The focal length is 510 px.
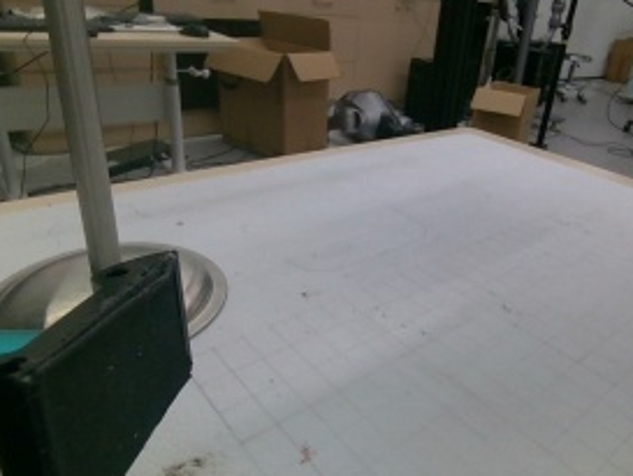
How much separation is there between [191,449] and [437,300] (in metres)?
0.201

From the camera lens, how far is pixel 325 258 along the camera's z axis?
420 millimetres

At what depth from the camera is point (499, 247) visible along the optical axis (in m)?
0.454

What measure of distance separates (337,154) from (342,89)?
8.818 feet

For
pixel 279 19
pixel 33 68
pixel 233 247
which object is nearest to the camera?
pixel 233 247

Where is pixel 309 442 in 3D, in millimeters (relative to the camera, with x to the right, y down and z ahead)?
(-3, 102, 251)

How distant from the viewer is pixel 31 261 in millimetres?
401

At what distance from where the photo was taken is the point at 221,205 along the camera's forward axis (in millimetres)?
512

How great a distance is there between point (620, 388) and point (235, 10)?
2.757 m

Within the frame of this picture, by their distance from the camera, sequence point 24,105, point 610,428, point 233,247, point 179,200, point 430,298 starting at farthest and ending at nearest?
point 24,105 > point 179,200 > point 233,247 > point 430,298 > point 610,428

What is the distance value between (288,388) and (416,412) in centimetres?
7.2

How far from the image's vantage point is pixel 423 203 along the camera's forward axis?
544 mm

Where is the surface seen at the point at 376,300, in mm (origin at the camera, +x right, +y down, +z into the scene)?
(45, 46, 367)

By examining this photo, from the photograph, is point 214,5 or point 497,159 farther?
point 214,5

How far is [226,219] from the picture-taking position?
1.584ft

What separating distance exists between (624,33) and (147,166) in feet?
13.307

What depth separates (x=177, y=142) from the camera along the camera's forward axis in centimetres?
213.8

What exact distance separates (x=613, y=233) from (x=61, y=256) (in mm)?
509

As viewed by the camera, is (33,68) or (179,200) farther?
(33,68)

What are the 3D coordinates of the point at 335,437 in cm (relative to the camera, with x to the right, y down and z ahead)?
(1.0, 10.1, 25.4)

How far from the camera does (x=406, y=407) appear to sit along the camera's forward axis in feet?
0.893

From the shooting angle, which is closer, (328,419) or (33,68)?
(328,419)

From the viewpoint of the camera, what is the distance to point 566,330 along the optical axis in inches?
13.32
